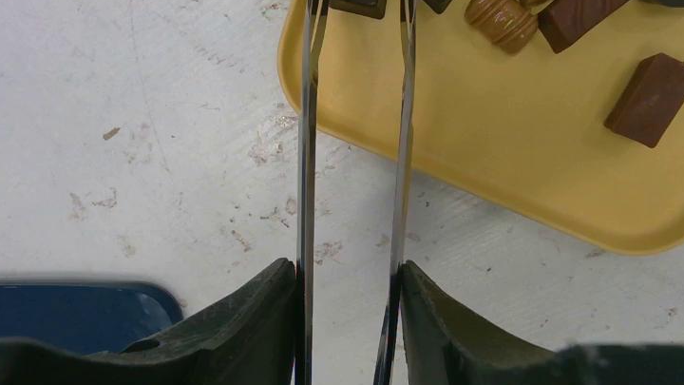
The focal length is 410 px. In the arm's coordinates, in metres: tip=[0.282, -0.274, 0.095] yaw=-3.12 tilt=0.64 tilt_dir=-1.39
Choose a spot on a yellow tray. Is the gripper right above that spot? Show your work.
Yellow tray: at (515, 141)
Going straight down, the gripper lands at: (370, 213)
Offset right in the image ≈ 0.073 m
Offset up in the image ≈ 0.041 m
Image right, in the arm's axes = (cos(yaw), sin(yaw)) = (cos(-3.12), sin(-3.12)) = (-1.000, -0.022)
Image up, in the arm's axes = (-sin(yaw), cos(yaw)) = (0.022, -1.000)
Move = offset right × image right + offset up × image up = 0.073 × (-1.000, -0.022) + 0.041 × (0.022, -1.000) = (-0.072, -0.043) m
New position = tip + move = (0.282, -0.274) + (-0.072, -0.043) = (0.210, -0.317) m
Distance to move = √((-0.072)² + (-0.043)²) = 0.084 m
Lined up (within 0.02 m)? 0.084 ≥ 0.02, so no
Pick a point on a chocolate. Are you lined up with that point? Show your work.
Chocolate: at (666, 77)
Going straight down, the gripper lands at: (370, 213)
Offset right in the image ≈ 0.129 m
Offset up in the image ≈ 0.070 m
Image right, in the arm's axes = (cos(yaw), sin(yaw)) = (cos(-3.12), sin(-3.12)) = (-1.000, -0.022)
Image up, in the arm's axes = (-sin(yaw), cos(yaw)) = (0.022, -1.000)
Move = offset right × image right + offset up × image up = 0.129 × (-1.000, -0.022) + 0.070 × (0.022, -1.000) = (-0.127, -0.073) m
New position = tip + move = (0.282, -0.274) + (-0.127, -0.073) = (0.155, -0.347) m
Distance to move = √((-0.127)² + (-0.073)²) = 0.146 m
Lined up (within 0.02 m)? 0.146 ≥ 0.02, so no
